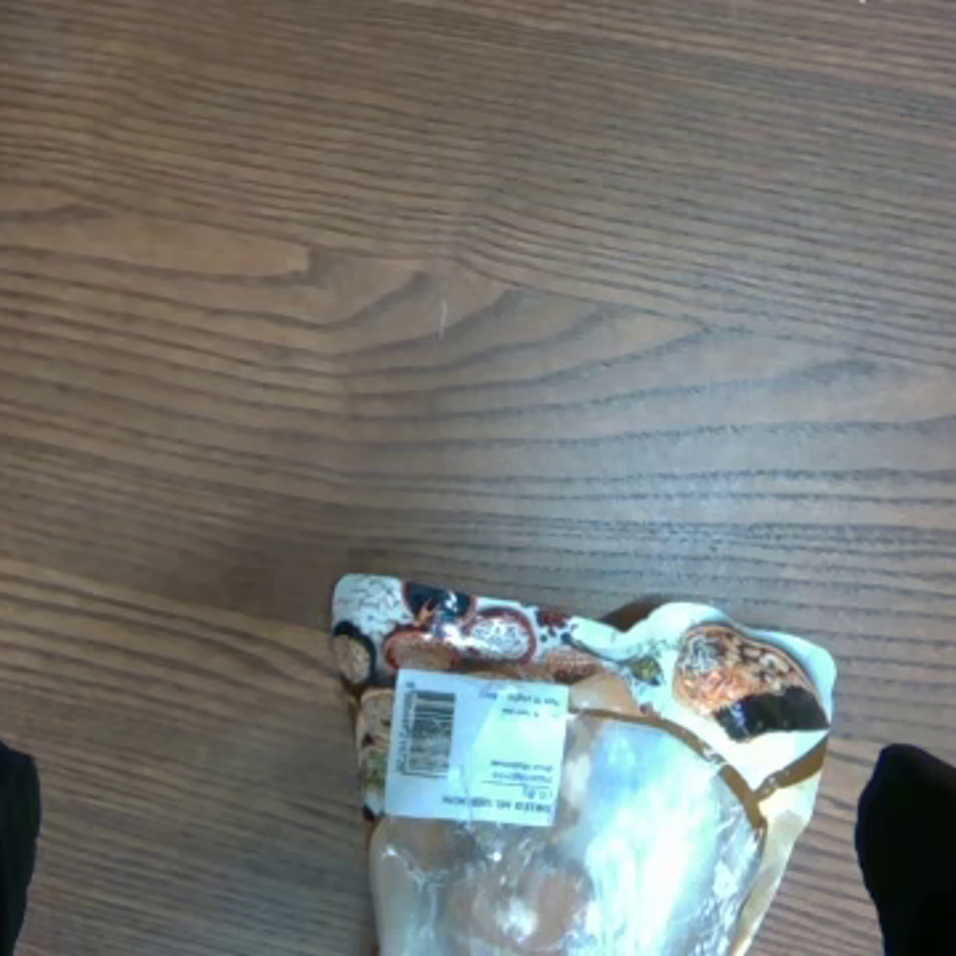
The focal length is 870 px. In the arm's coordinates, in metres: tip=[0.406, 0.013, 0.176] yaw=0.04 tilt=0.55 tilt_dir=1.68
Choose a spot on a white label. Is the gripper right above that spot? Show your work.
White label: pixel (476, 728)
Going straight down, the gripper lands at: (457, 648)
Offset right in the image: about 0.006 m
Offset up in the image: about -0.021 m
Image right, in the arm's axes = (cos(yaw), sin(yaw)) = (cos(0.04), sin(0.04)) = (0.999, 0.040)
Image up, in the arm's axes = (-sin(yaw), cos(yaw)) = (-0.040, 0.999)
Move = offset right * image right + offset up * image up = 0.006 * (0.999, 0.040) + (-0.021) * (-0.040, 0.999) = (0.007, -0.021) m
Target = tip + move = (0.406, 0.013) + (0.007, -0.021) = (0.413, -0.008) m
Length of the move = sqrt(0.007^2 + (-0.021)^2) = 0.022 m
Lined up (within 0.02 m)? 0.022 >= 0.02, so no
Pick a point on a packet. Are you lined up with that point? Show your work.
Packet: pixel (588, 755)
Going straight down, the gripper lands at: (457, 648)
Offset right in the image: about 0.038 m
Offset up in the image: about -0.031 m
Image right, in the arm's axes = (cos(yaw), sin(yaw)) = (cos(0.04), sin(0.04)) = (0.999, 0.040)
Image up, in the arm's axes = (-sin(yaw), cos(yaw)) = (-0.040, 0.999)
Move = offset right * image right + offset up * image up = 0.038 * (0.999, 0.040) + (-0.031) * (-0.040, 0.999) = (0.039, -0.029) m
Target = tip + move = (0.406, 0.013) + (0.039, -0.029) = (0.445, -0.016) m
Length of the move = sqrt(0.039^2 + (-0.029)^2) = 0.049 m
Lined up (within 0.02 m)? 0.049 >= 0.02, so no
